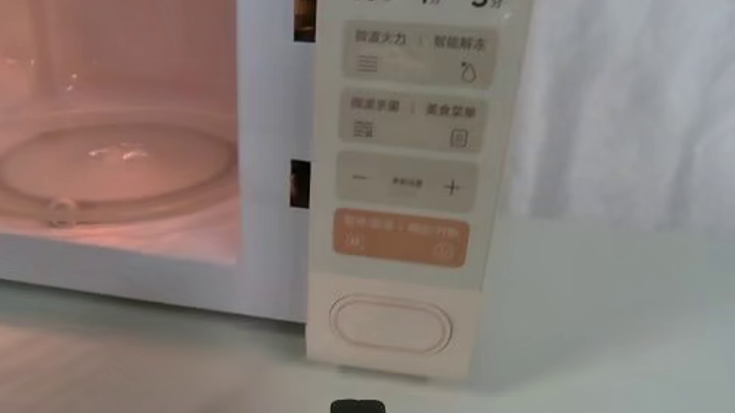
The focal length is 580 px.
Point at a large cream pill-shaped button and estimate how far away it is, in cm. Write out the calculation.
Position in the image: (391, 326)
Edge pixels: (329, 317), (452, 331)
Apparent size = √((452 − 329)² + (331 − 317)²) = 124 px
Actual size ≈ 5.8 cm
Depth = focal length × actual size ÷ apparent size = 580 × 5.8 ÷ 124 = 27.1 cm
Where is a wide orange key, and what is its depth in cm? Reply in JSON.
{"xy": [402, 241], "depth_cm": 25.6}
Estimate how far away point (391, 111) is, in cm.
23.3
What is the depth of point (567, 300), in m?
0.380
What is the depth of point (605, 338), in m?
0.344
